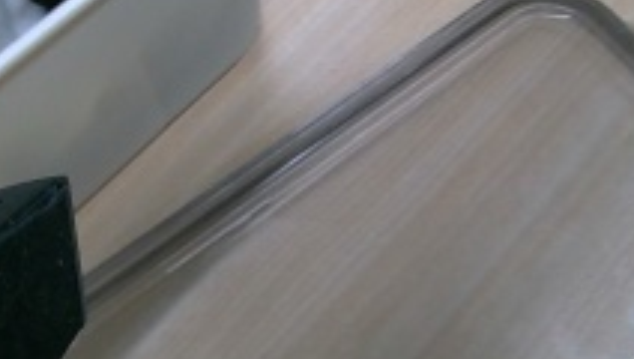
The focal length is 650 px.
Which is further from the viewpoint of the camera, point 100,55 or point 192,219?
point 192,219

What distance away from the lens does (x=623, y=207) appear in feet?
0.635

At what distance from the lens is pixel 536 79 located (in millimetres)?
211

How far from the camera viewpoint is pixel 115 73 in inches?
6.26

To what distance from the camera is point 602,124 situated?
20.5cm

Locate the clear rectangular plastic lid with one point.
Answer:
(497, 276)

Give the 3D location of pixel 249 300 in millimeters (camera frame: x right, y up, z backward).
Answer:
(-19, -35, -184)

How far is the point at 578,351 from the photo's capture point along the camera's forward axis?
0.177 m

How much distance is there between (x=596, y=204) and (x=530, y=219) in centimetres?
2.2

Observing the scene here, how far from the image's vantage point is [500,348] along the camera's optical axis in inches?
6.99

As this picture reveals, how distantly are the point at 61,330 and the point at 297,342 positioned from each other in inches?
4.07

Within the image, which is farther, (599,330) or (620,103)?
(620,103)

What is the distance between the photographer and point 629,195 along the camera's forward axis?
0.640ft

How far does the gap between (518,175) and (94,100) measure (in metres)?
0.124

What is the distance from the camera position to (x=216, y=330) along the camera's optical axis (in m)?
0.181

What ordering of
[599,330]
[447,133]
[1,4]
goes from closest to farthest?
[1,4]
[599,330]
[447,133]

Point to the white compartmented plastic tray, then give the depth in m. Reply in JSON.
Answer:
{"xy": [154, 52], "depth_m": 0.166}

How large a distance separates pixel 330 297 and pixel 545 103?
95 mm

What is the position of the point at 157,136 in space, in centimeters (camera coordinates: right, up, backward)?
(-4.9, 1.3, -20.5)
